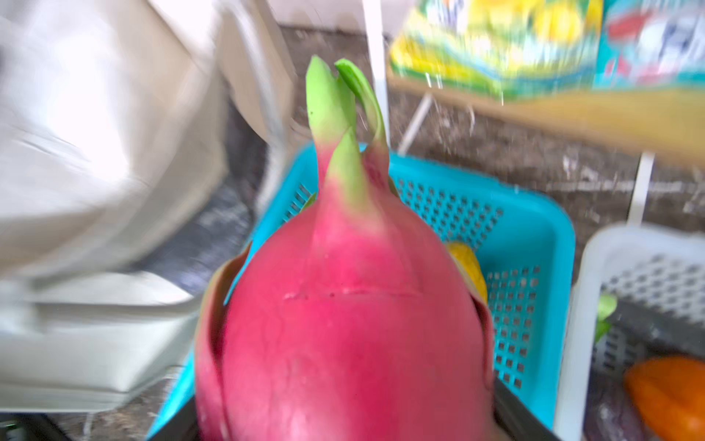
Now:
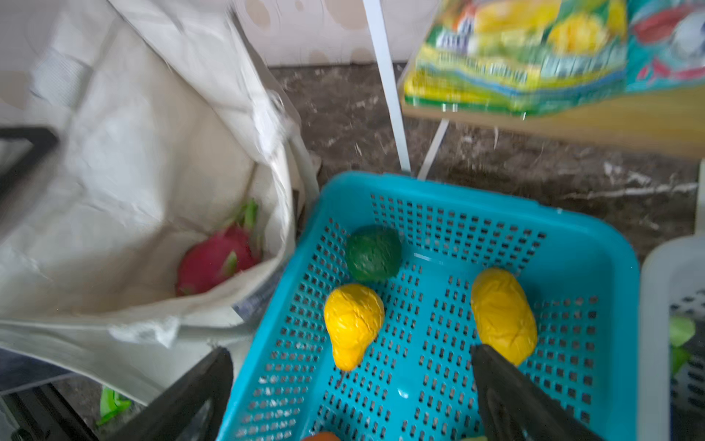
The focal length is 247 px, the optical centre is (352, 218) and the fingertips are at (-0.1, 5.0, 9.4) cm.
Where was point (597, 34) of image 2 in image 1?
[576, 26]
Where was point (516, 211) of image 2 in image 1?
[478, 187]
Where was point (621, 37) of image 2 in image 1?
[595, 32]
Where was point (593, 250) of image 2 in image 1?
[541, 226]
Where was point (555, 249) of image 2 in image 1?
[510, 226]
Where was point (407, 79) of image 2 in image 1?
[395, 46]
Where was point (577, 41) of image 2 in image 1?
[557, 30]
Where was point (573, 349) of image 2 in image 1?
[516, 312]
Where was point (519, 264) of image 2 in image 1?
[478, 240]
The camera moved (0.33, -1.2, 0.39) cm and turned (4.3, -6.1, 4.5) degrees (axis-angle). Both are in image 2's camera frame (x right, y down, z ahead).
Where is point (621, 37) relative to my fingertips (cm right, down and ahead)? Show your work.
In image 1: (595, 32)
Lens distortion: small
With the camera's turn undone = (595, 32) rotated by (-4.3, 6.1, -4.5) degrees = (619, 21)
Disparity in y = 21 - 37 = -16 px
Pixels from centre = 21 - 218 = -197 px
Depth = (focal length × move down - pixels from centre × move ahead) / disparity = (247 × (-1.2) - (-197) × 0.39) / (-16) = (-296.4 - (-76.83)) / (-16) = -219.57 / (-16) = 13.7 cm
Right of the camera ≈ 15.0 cm
Down from the camera ≈ -9.5 cm
Offset = (right, down, depth) - fingertips = (15.0, -9.5, 13.7) - (-0.1, 5.0, 9.4) = (15.1, -14.5, 4.3) cm
Between the fingers? no
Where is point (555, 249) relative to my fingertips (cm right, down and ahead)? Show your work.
In image 1: (510, 226)
Lens distortion: small, but non-square pixels can throw off triangulation
Depth ≈ 21.1 cm
Right of the camera ≈ 17.5 cm
Down from the camera ≈ 2.5 cm
Offset = (right, down, depth) - fingertips = (17.5, 2.5, 21.1) - (-0.1, 5.0, 9.4) = (17.6, -2.5, 11.7) cm
Between the fingers? no
